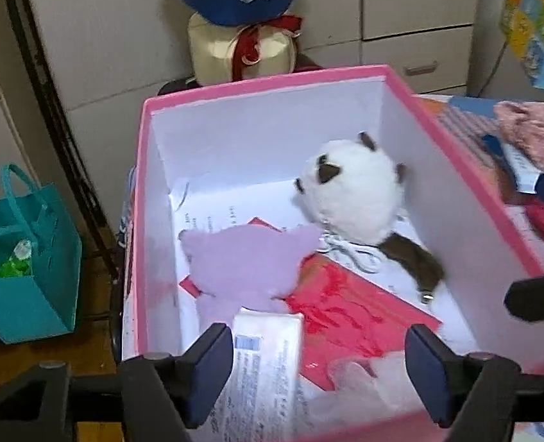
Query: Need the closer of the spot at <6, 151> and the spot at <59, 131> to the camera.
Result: The spot at <59, 131>.
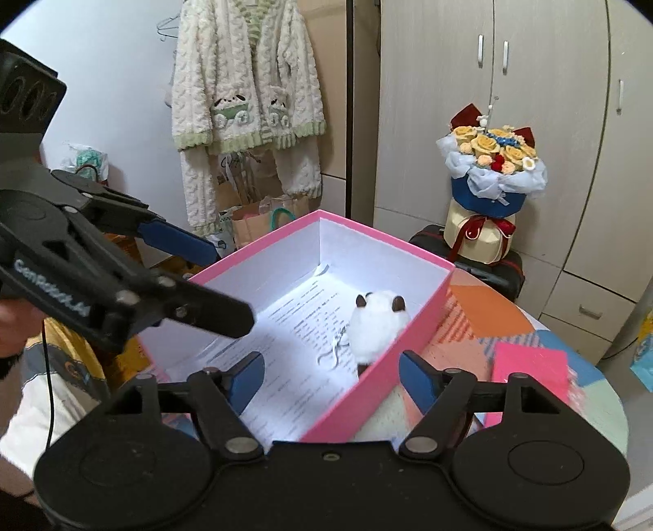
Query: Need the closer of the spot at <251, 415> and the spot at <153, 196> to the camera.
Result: The spot at <251, 415>.
